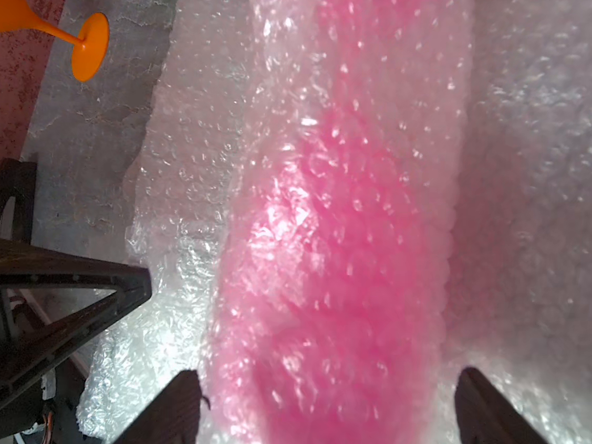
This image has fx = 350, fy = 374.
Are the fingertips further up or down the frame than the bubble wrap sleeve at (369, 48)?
The fingertips are further down in the frame.
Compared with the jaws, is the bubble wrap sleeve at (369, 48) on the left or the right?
I'm going with right.
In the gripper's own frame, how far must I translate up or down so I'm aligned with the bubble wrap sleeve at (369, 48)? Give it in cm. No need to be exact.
Move 8 cm up.
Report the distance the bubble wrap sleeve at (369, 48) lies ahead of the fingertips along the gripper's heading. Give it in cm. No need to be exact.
Looks like 5 cm.
